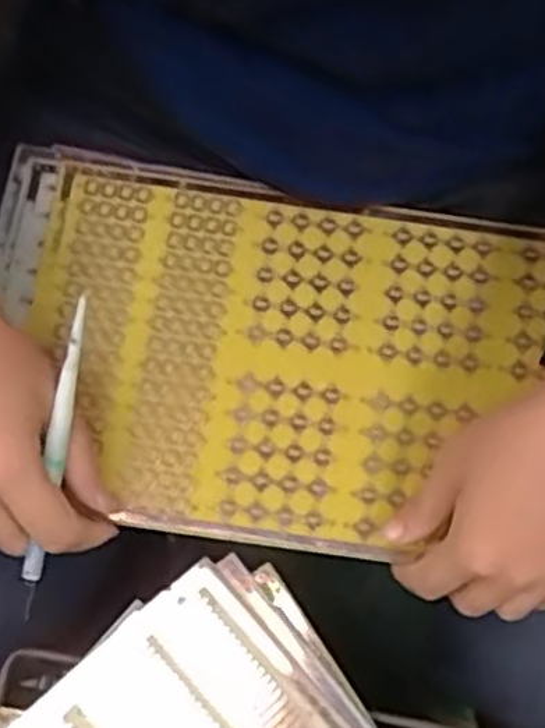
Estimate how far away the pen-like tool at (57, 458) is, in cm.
41.3
